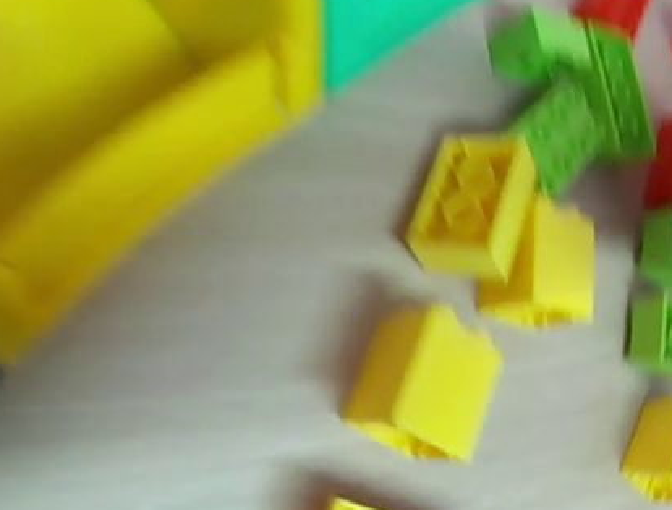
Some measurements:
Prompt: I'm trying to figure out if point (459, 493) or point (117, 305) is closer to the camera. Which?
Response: point (117, 305)

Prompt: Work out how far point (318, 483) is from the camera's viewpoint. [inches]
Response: 8.3

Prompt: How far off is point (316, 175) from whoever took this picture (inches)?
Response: 9.2

